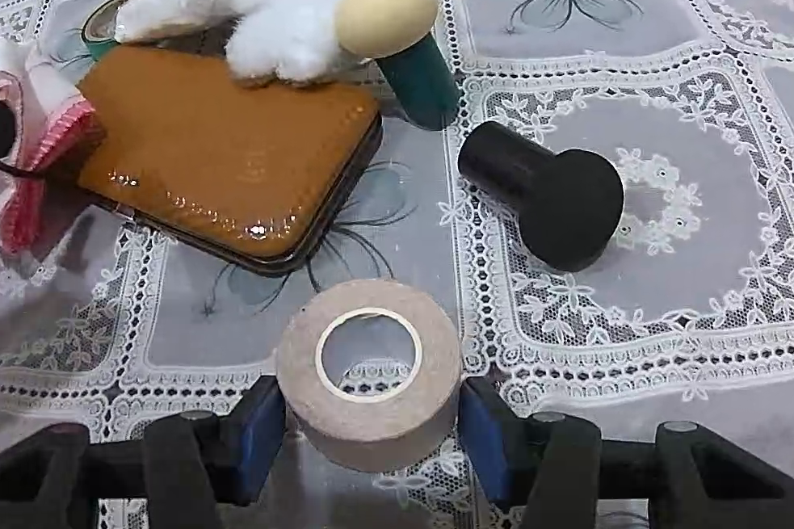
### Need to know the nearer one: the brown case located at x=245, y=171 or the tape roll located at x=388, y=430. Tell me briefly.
The tape roll.

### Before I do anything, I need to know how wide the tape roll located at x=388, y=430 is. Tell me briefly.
roughly 37 mm

